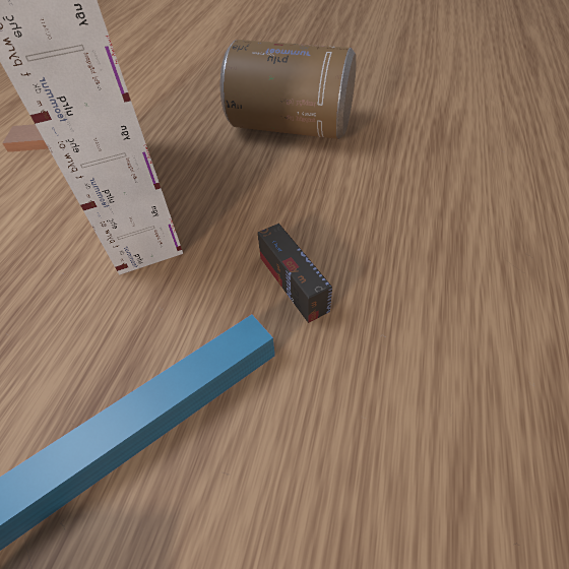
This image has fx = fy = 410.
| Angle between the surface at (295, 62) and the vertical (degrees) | 62° |
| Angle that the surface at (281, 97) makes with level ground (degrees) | 72° |
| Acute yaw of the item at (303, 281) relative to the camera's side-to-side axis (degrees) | 60° |
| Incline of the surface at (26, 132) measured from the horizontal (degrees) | 0° |
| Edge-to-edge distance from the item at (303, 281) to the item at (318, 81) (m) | 0.13 m |
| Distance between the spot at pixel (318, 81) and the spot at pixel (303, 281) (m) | 0.19 m |
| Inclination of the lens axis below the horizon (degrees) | 52° |
